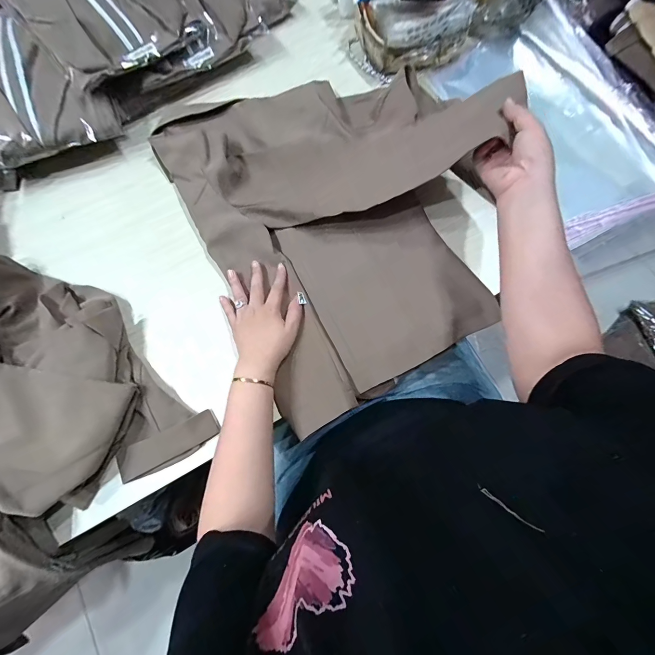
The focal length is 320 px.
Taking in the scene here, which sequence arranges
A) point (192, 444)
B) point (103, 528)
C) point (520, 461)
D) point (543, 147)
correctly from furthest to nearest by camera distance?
point (520, 461) → point (103, 528) → point (192, 444) → point (543, 147)

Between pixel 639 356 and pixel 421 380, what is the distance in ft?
4.089

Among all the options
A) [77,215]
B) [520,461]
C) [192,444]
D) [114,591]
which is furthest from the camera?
[114,591]

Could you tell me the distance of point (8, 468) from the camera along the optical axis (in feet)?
1.270

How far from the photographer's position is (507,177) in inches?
15.42

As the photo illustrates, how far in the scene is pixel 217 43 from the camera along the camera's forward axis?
589 mm

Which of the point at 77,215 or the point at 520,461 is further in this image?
the point at 520,461

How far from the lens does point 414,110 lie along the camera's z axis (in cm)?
54.8

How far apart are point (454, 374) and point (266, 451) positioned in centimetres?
34.1

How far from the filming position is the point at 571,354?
0.357 meters

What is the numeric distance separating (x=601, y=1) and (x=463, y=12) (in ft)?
0.765

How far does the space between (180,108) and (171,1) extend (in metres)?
0.182

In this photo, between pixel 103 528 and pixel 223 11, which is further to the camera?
pixel 223 11

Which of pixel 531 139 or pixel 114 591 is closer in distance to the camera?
pixel 531 139

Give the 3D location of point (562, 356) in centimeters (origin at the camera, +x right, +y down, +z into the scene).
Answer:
(26.7, 3.3, 36.2)

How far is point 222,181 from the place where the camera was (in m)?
0.525

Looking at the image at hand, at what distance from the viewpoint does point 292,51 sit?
0.644 m

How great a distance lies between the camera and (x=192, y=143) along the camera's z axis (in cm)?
54.7

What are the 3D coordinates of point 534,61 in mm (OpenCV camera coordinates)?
(397, -509, 612)

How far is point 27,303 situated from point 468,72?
894mm

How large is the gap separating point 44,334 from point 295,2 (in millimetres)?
786

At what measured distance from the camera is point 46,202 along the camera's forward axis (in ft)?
1.895

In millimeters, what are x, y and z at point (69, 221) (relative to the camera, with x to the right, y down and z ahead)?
(-455, -186, 563)
